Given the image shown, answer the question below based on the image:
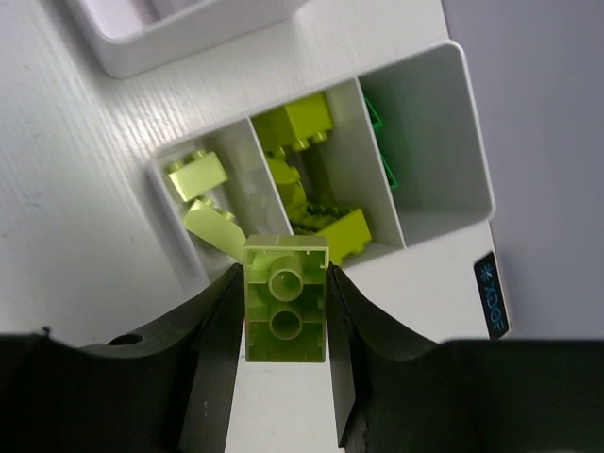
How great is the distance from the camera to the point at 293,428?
0.318 m

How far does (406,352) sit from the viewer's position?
0.068 metres

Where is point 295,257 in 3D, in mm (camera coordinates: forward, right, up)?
(137, -2, -9)

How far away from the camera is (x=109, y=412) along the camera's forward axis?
1.93 inches

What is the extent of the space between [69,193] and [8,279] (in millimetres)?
61

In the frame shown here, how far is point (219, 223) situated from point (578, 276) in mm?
334

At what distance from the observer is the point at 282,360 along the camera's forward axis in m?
0.144

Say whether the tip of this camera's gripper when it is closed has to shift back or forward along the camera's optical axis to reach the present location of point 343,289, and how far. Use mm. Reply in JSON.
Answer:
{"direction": "back", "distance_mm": 35}

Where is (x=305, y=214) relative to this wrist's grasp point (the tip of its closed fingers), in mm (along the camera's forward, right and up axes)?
(90, 8, 28)

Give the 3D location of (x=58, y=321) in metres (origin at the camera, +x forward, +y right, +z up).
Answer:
(0.230, -0.153, -0.056)

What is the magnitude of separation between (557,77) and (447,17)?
114 millimetres

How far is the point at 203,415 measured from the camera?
0.083m

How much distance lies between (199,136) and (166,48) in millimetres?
64

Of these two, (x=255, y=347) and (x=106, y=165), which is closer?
(x=255, y=347)

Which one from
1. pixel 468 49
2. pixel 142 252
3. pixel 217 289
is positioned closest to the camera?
pixel 217 289

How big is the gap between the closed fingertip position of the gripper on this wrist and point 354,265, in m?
0.062

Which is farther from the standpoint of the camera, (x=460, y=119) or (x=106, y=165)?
(x=106, y=165)

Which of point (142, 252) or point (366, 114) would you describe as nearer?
point (366, 114)

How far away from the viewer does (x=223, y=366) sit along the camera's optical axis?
0.103 m

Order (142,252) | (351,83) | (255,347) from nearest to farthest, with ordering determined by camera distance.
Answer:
(255,347)
(351,83)
(142,252)

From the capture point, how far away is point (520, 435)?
2.9 centimetres

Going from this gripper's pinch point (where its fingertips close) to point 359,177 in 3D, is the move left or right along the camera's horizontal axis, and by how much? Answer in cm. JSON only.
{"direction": "right", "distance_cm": 3.8}

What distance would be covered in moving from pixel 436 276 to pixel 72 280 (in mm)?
316

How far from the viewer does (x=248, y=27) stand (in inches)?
9.67

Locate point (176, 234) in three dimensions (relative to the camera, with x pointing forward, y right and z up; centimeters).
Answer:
(25.4, -8.6, -0.2)

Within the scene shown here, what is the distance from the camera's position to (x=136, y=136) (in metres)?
0.238

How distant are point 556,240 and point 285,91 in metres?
0.285
